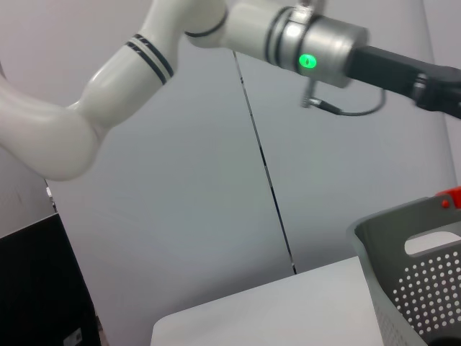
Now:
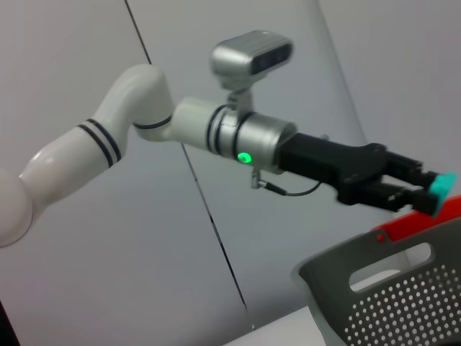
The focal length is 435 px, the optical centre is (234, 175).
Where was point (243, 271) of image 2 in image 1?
[291, 216]
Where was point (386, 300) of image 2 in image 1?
[440, 267]
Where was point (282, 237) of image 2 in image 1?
[334, 187]
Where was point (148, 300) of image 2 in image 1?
[197, 233]
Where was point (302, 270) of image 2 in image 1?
[358, 229]
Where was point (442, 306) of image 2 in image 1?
out of view
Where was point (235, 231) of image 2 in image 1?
[287, 177]
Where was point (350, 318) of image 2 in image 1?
[400, 280]
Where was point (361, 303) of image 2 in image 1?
[414, 267]
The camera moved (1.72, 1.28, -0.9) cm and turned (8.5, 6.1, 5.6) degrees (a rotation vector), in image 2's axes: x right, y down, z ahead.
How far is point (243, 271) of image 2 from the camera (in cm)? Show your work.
Match in image 1: (291, 216)
Lens distortion: small
Corrected for the turn = (291, 216) rotated by (-8.5, -6.1, -5.6) degrees = (252, 278)
Disparity in x = 252 - 243 = 9 px, too small to triangulate
Estimated depth: about 85.6 cm
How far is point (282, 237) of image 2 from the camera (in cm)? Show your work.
Match in image 1: (334, 187)
Lens distortion: small
Corrected for the turn = (334, 187) rotated by (-8.5, -6.1, -5.6) degrees = (291, 244)
Disparity in x = 291 - 282 = 9 px, too small to triangulate
Estimated depth: about 86.6 cm
